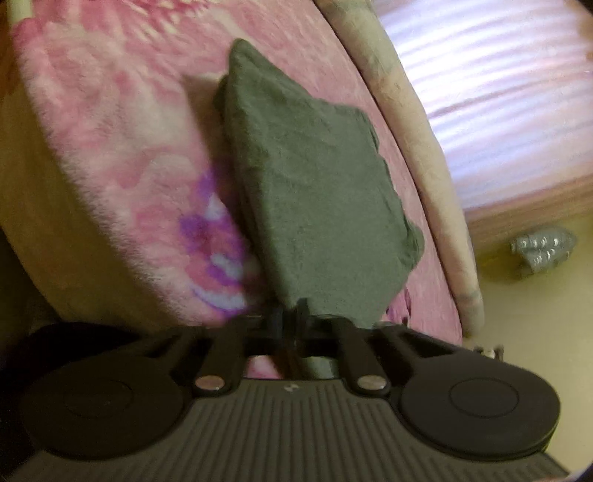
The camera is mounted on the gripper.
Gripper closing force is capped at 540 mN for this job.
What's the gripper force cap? The gripper closing force is capped at 540 mN.
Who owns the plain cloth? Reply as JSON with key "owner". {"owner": "can't tell from the photo"}
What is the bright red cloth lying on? The cloth is grey-green, on pink floral fabric.
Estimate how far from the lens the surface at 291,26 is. The surface at 291,26 sits about 32.4cm away.
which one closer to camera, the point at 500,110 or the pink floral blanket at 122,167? I'd say the pink floral blanket.
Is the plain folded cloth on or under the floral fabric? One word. On
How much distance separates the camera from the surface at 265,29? Its depth is about 24.7cm.
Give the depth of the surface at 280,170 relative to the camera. The surface at 280,170 sits about 17.5cm away.
